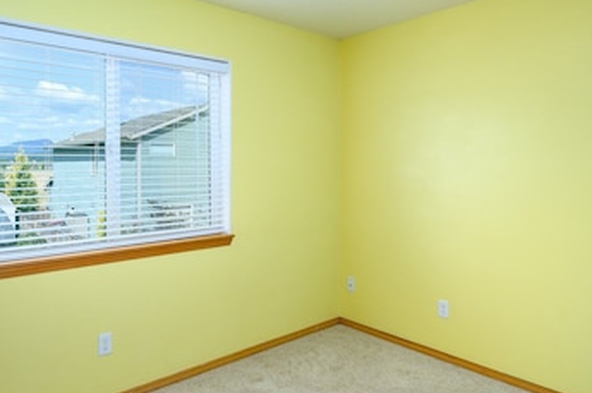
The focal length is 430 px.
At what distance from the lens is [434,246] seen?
327 cm

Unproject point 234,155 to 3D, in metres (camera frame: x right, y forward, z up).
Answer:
(-0.46, 3.01, 0.31)

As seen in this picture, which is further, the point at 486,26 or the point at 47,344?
the point at 486,26

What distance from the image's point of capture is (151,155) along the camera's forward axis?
2655mm

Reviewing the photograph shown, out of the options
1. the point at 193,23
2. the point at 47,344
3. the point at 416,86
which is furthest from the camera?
the point at 416,86

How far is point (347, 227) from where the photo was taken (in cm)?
384

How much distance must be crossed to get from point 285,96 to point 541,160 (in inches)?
69.6

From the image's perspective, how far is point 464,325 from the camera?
3.16 meters

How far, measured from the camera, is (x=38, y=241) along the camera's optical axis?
7.23ft

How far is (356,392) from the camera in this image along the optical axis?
276cm

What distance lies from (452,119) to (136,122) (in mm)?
2173

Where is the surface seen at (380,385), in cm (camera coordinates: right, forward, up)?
(50, 285, -116)

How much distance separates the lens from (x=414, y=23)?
3.25m

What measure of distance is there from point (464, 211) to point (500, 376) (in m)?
1.06

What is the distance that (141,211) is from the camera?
264cm

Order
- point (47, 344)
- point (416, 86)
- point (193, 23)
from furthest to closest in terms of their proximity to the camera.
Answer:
point (416, 86)
point (193, 23)
point (47, 344)

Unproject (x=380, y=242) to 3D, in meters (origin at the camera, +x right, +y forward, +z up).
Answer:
(0.66, 3.60, -0.35)

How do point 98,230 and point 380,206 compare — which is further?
point 380,206

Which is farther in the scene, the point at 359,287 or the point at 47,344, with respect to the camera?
the point at 359,287

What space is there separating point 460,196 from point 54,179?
262 cm

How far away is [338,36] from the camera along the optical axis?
3.66 meters

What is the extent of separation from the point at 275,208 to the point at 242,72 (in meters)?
1.06

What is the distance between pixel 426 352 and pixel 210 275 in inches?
66.3
